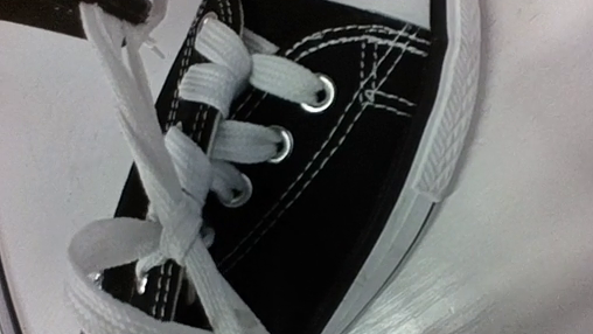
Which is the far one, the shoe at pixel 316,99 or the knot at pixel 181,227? the shoe
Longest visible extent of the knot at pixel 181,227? 0.5 inches
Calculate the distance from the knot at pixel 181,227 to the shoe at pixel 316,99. 1.9 inches
